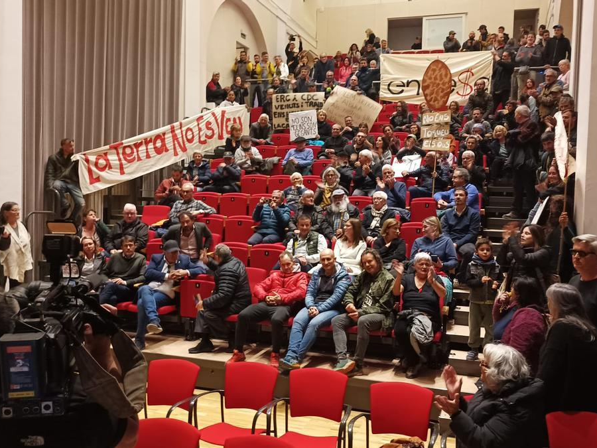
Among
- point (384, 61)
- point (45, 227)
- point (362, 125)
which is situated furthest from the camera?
point (384, 61)

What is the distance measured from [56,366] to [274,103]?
11.2 meters

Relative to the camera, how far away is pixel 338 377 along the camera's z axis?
13.1 ft

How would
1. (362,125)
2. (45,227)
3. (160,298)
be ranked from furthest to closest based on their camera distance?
(362,125) → (45,227) → (160,298)

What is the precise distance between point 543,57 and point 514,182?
4.75 m

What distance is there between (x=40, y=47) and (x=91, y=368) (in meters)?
8.56

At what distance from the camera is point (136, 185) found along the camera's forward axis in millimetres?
10778

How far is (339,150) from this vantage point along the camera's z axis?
33.3 ft

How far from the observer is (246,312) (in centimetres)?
604

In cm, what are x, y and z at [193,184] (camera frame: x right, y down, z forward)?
(-181, -68, 1014)

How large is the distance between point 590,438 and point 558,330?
57 centimetres

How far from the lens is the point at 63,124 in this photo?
30.9 feet

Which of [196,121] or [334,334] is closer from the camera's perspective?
[334,334]

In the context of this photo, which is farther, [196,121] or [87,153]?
[196,121]

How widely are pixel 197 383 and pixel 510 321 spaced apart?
3301mm

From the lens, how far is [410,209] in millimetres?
8267

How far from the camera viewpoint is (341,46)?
2008cm

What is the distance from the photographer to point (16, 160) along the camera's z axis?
26.2 ft

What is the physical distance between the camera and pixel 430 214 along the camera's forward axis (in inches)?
314

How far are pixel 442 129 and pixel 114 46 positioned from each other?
19.8ft

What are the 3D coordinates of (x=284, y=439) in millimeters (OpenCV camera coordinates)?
(-84, 1335, 3653)

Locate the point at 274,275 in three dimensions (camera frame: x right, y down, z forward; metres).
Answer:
(-0.26, 0.56, 6.31)

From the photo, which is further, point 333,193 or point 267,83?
point 267,83
